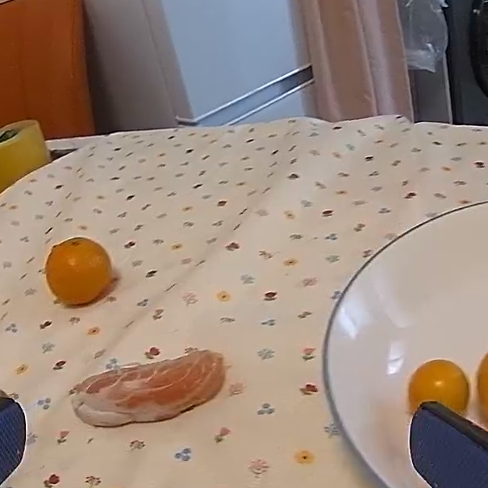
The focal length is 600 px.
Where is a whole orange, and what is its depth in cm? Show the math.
Position in the image: (78, 268)
Endpoints: (46, 282), (110, 261)
Apparent size = √((110 − 46)² + (282 − 261)²) = 67 px
Actual size ≈ 4.1 cm
Depth = focal length × actual size ÷ apparent size = 600 × 4.1 ÷ 67 = 36.7 cm
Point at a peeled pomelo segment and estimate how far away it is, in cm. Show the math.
Position in the image: (155, 391)
Endpoints: (73, 409), (224, 375)
Apparent size = √((224 − 73)² + (409 − 375)²) = 155 px
Actual size ≈ 7.3 cm
Depth = focal length × actual size ÷ apparent size = 600 × 7.3 ÷ 155 = 28.3 cm
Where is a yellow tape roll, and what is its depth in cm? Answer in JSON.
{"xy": [11, 151], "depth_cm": 55.3}
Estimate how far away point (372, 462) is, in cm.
18.2
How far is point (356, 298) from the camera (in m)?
0.251
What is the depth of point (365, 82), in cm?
121.6
